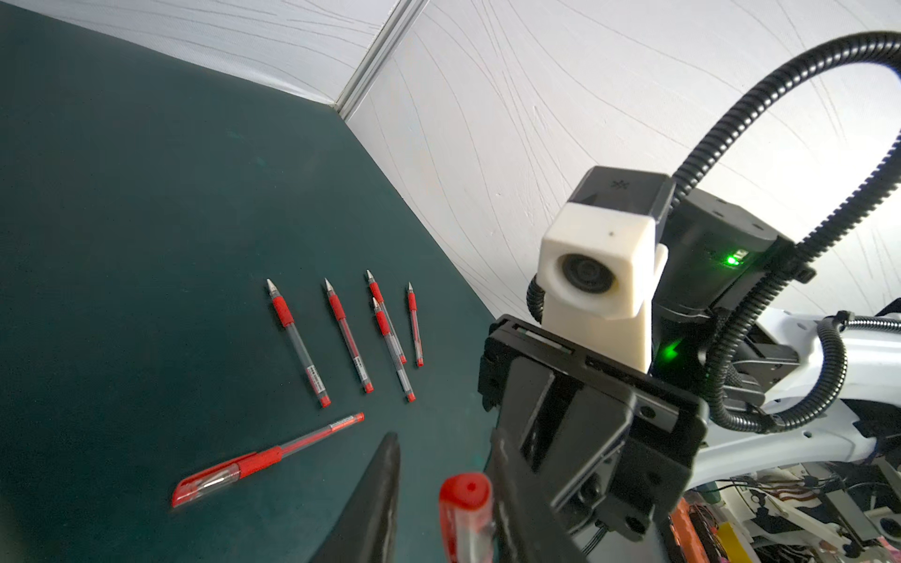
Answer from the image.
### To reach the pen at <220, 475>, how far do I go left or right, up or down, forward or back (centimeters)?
Left: 15.2 cm / down: 12.3 cm / forward: 7.0 cm

